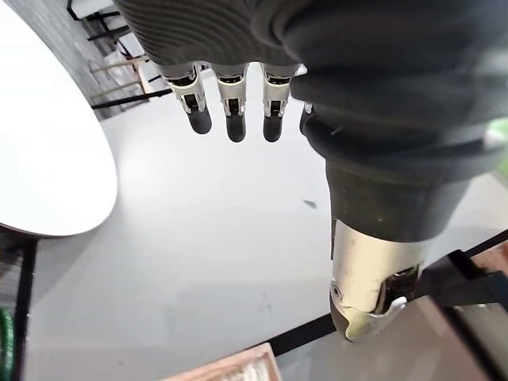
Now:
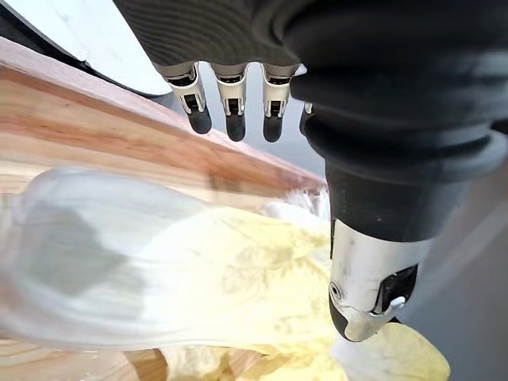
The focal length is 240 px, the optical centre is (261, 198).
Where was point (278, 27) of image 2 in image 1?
on the gripper
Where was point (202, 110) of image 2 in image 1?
on the gripper
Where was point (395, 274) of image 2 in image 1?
on the gripper
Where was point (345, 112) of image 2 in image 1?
on the gripper
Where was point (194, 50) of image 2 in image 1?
on the gripper
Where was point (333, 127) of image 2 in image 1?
on the gripper
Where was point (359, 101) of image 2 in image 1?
on the gripper
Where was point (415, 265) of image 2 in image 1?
on the gripper
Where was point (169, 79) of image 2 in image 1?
on the gripper
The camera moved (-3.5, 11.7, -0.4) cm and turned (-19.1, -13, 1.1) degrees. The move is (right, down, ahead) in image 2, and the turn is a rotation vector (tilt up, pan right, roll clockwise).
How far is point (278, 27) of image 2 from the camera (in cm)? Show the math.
In image 1: it moves with the camera, so can't triangulate
Depth ~ 5.6 cm
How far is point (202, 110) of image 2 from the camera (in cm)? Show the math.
In image 1: it moves with the camera, so can't triangulate
Depth ~ 15.8 cm
